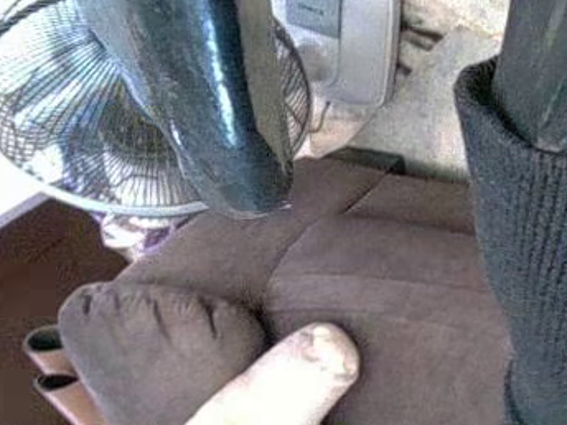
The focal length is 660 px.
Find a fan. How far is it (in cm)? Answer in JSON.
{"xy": [93, 107], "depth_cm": 75.8}
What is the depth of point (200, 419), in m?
0.709
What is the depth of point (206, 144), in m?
0.073
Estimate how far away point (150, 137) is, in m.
0.738
